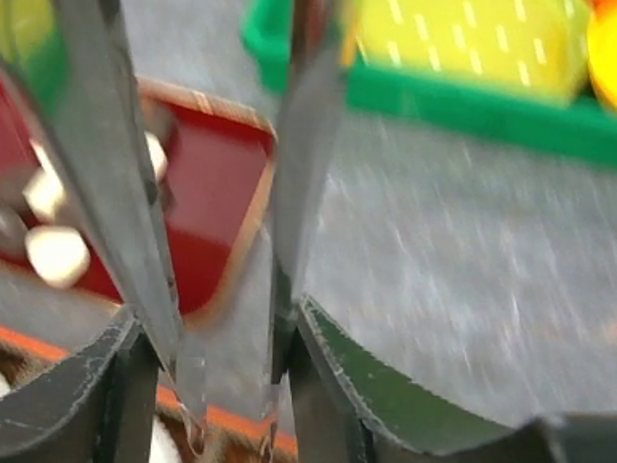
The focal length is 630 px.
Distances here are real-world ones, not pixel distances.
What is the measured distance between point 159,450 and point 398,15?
37.5 centimetres

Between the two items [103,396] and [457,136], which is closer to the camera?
[103,396]

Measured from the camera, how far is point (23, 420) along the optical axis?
7.5 cm

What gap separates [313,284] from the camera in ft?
1.342

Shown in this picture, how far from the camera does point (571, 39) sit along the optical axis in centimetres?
50.8

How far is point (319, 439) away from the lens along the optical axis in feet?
0.331

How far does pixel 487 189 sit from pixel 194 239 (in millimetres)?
208

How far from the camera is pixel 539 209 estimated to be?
0.453 metres

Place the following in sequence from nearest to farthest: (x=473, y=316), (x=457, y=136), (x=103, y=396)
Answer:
(x=103, y=396), (x=473, y=316), (x=457, y=136)

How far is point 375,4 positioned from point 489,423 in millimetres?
479

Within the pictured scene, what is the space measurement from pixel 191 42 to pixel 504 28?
0.248 metres

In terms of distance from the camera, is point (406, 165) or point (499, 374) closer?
point (499, 374)

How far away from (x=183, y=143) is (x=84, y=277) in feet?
0.398

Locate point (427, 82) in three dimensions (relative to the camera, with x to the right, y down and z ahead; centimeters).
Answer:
(7.6, -9.7, 41.8)

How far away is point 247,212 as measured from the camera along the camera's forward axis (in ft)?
1.394

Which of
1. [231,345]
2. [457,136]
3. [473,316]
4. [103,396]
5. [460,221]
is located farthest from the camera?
[457,136]

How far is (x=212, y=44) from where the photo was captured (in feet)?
1.628

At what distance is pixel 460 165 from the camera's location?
0.463 m

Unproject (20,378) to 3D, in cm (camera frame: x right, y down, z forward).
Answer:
(-15.6, 8.0, 32.5)

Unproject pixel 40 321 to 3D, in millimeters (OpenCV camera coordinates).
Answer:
(-168, 57, 378)

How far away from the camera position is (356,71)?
0.421 m
